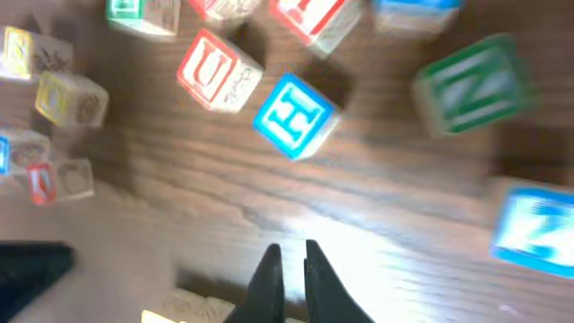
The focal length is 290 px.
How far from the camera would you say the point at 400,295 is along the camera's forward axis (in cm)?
15.8

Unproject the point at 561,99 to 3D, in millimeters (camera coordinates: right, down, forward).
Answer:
(121, -27, 125)

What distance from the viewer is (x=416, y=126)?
0.147 m

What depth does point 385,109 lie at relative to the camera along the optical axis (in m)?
0.152

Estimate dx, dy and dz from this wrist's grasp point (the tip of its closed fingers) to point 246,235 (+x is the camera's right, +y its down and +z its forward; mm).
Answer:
(-25, 14, 96)

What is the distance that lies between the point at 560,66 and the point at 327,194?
4.71 inches

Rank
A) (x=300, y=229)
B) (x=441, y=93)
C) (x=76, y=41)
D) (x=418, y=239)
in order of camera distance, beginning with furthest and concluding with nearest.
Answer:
1. (x=76, y=41)
2. (x=300, y=229)
3. (x=418, y=239)
4. (x=441, y=93)

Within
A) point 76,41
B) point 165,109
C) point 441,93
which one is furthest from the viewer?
point 76,41

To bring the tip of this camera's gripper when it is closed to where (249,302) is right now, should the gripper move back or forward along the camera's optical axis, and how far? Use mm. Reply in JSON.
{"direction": "back", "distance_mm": 33}

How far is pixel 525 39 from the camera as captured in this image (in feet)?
0.421

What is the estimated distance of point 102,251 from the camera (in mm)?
244

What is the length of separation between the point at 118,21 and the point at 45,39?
0.086 m

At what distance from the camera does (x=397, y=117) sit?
15.0 cm

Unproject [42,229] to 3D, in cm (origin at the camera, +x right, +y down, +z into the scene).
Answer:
(-22.9, 6.5, 27.2)

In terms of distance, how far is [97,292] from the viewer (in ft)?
0.826

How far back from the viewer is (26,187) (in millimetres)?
276

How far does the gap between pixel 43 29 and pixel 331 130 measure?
0.864ft

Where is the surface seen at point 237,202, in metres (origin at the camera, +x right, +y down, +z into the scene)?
(-0.031, 0.028, 0.191)

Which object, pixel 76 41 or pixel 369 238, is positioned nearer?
pixel 369 238

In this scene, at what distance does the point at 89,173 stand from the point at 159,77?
0.343 ft

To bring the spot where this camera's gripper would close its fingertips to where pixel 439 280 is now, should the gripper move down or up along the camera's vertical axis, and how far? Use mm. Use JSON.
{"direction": "down", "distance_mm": 28}

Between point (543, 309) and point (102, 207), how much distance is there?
0.292 meters

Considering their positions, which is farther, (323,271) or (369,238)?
(369,238)

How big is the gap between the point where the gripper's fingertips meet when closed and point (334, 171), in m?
0.081

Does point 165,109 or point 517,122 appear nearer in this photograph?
point 517,122

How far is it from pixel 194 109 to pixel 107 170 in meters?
0.099

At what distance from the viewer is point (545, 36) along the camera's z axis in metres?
0.126
